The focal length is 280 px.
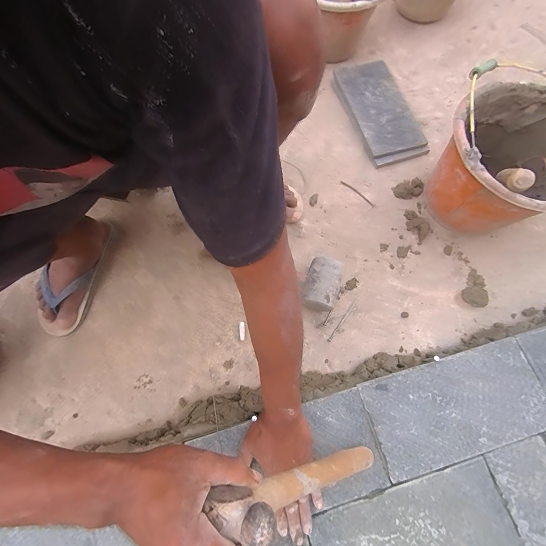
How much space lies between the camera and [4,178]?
224mm

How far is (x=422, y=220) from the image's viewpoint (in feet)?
2.161

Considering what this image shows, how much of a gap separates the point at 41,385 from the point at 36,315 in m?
0.140

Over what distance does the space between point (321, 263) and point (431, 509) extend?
1.405ft

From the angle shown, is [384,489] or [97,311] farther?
[97,311]

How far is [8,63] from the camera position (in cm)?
13.9

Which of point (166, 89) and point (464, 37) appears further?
point (464, 37)

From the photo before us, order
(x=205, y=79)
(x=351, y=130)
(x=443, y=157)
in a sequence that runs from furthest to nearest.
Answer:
(x=351, y=130) → (x=443, y=157) → (x=205, y=79)

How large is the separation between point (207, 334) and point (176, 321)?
73 millimetres

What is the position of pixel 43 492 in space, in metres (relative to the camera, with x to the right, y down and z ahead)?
(-0.180, 0.172, 0.218)

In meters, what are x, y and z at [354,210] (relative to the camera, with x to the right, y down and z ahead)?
(0.198, -0.150, 0.670)

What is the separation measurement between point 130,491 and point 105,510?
0.027 metres

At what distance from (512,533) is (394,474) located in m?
0.184

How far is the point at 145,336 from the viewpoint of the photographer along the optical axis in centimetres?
56.8

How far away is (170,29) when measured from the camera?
0.404 feet

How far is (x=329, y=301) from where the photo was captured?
1.739ft

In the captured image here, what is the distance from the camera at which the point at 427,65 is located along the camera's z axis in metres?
0.839

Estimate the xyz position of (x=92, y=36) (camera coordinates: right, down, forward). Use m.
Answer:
(-0.081, -0.106, 0.124)

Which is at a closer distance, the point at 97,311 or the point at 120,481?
the point at 120,481

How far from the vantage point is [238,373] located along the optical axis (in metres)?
0.546

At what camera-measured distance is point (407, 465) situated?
44.3 cm

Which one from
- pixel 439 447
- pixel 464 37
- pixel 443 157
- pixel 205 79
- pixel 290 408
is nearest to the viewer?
pixel 205 79

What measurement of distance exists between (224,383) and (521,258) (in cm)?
71.5
